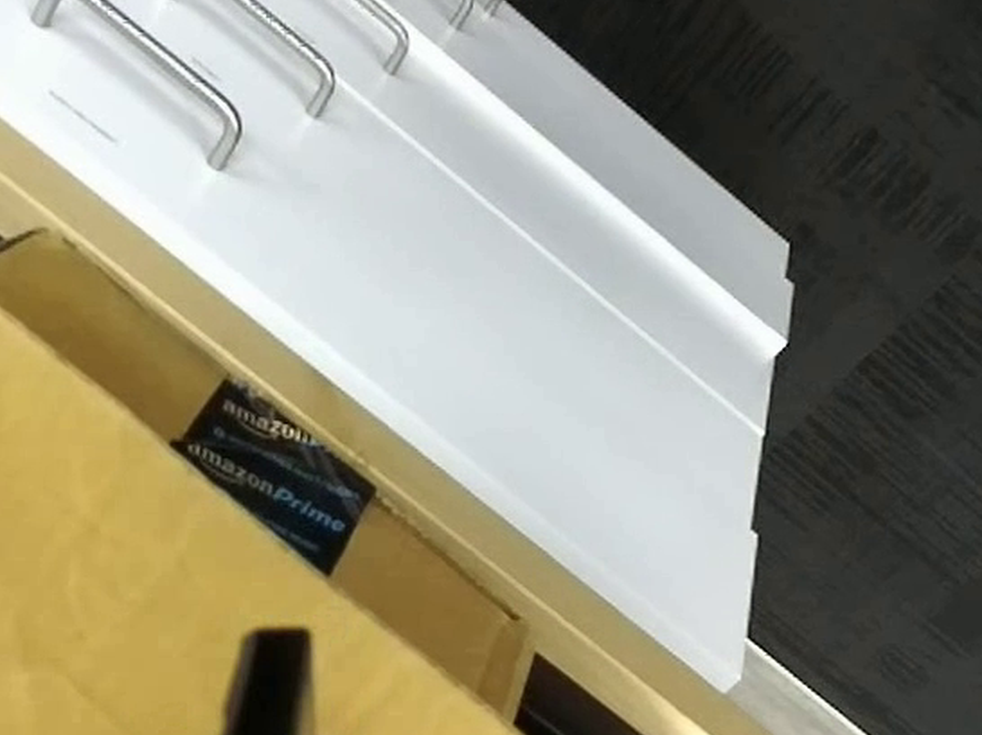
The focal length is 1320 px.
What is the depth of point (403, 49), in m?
0.866
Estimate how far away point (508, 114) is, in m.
0.943
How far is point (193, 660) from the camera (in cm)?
27.8
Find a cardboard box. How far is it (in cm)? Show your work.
Position in the image: (261, 459)
Edges: (7, 246), (526, 679)
Apparent span = √((526 - 7)² + (679 - 246)²) = 676 px
Physical span ≈ 23.4 cm
Depth = focal length × physical span / apparent span = 1320 × 23.4 / 676 = 45.7 cm
